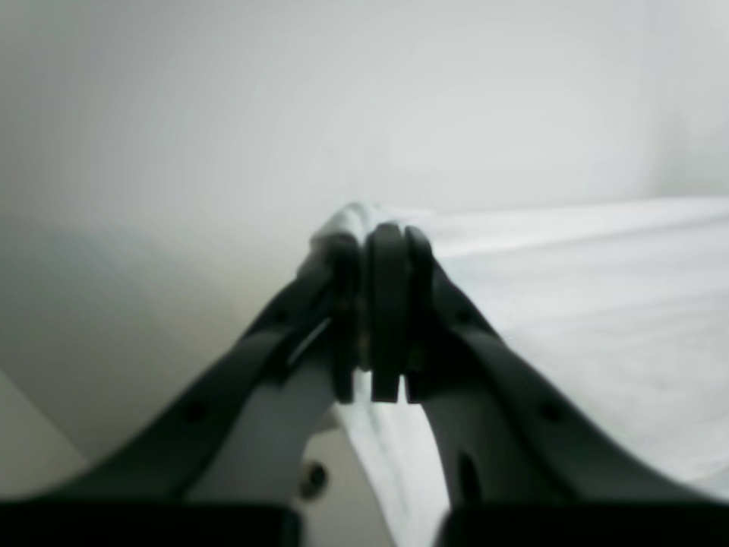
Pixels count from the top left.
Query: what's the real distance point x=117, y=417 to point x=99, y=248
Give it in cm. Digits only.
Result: 32.8
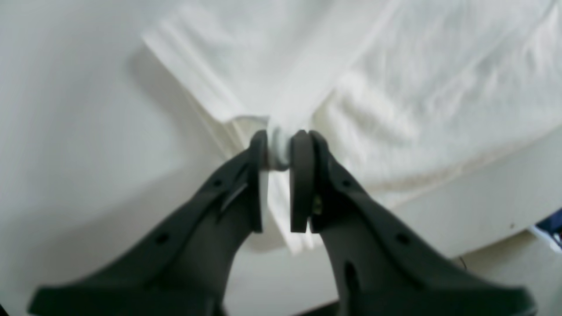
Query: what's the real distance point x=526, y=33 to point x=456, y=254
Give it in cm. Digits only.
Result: 15.1
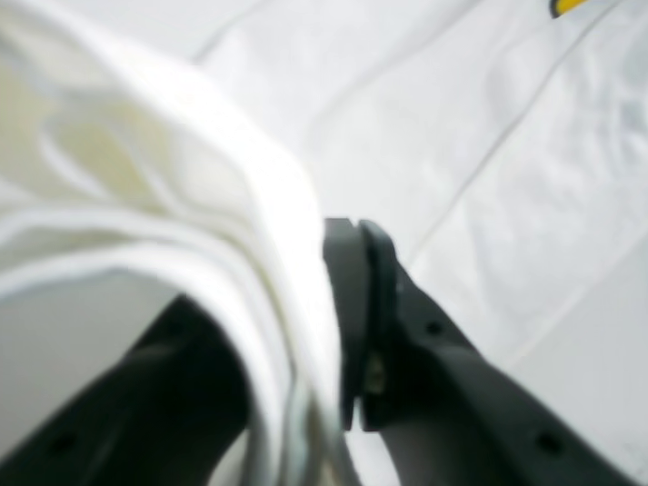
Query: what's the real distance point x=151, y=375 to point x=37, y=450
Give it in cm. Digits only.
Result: 1.8
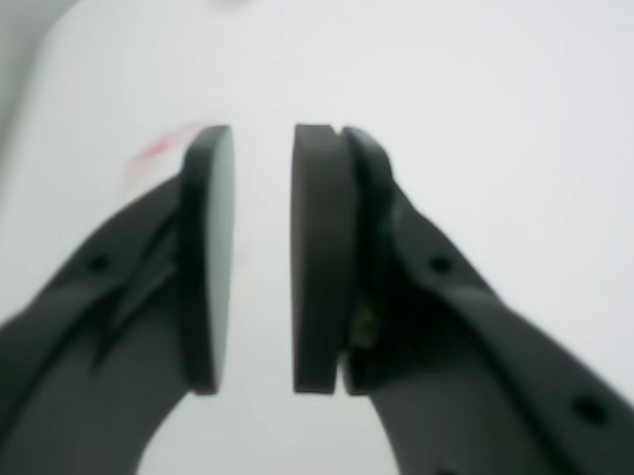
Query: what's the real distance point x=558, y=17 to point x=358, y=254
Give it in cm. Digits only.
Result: 34.9
